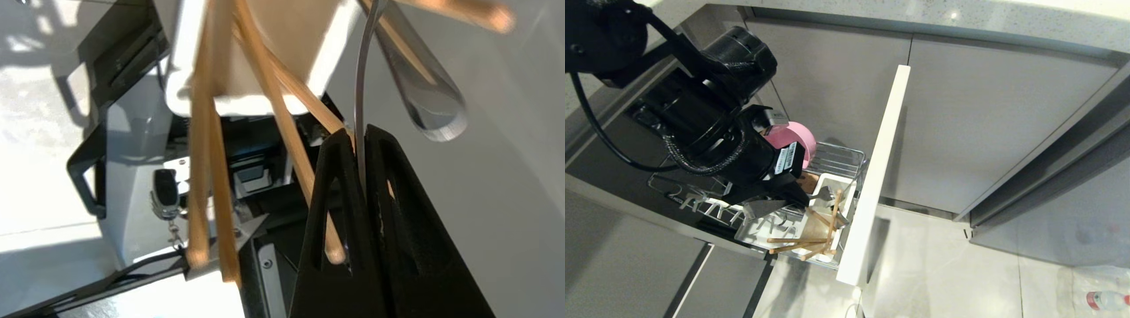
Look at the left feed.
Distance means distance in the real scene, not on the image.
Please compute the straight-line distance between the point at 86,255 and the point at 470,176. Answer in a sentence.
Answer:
The distance is about 1.214 metres.
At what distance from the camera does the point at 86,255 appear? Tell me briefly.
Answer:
Approximately 1.209 metres.
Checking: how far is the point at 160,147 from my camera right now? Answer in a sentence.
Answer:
It's about 0.675 metres away.
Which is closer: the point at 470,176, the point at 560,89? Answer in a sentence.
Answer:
I'd say the point at 560,89.
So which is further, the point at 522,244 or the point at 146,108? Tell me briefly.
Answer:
The point at 146,108.
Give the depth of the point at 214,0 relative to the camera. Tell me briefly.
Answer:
0.164 metres or so.
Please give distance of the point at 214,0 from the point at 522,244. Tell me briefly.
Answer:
About 0.156 metres, straight-line.
